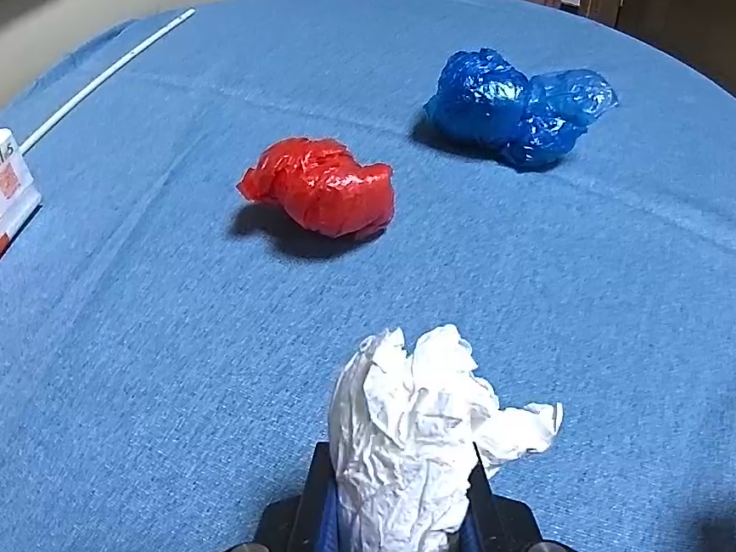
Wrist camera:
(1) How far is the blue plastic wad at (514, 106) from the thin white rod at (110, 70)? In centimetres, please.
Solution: around 42.8 cm
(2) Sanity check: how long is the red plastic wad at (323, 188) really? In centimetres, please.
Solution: around 7.8 cm
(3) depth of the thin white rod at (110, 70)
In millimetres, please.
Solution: around 454 mm
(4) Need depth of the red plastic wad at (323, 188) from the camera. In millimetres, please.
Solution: around 249 mm
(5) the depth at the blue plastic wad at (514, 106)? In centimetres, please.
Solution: around 31.0 cm
